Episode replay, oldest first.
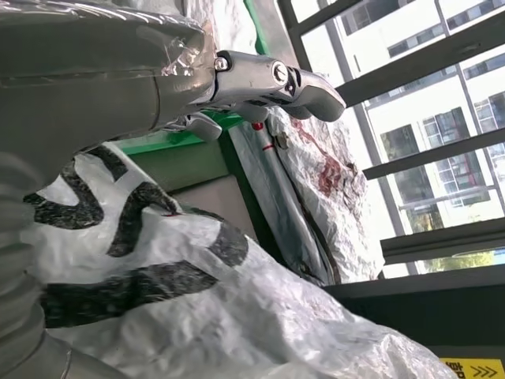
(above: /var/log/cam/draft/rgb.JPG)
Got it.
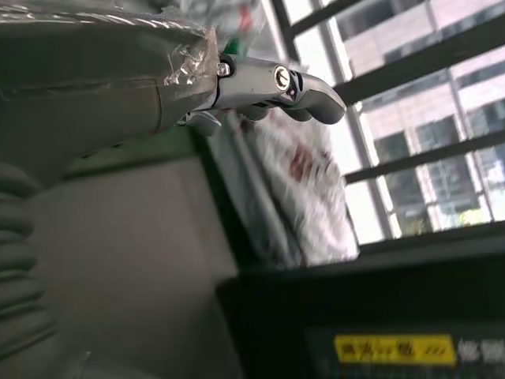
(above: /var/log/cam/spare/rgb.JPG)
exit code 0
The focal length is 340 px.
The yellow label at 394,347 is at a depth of 0.296 m.
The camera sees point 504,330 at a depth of 0.250 m.
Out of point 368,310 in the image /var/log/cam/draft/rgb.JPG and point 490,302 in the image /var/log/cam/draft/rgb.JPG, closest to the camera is point 490,302 in the image /var/log/cam/draft/rgb.JPG.
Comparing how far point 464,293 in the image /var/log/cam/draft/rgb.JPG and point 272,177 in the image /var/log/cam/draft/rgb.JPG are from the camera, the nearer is point 464,293 in the image /var/log/cam/draft/rgb.JPG.
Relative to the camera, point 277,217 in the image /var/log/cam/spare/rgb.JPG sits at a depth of 0.481 m.
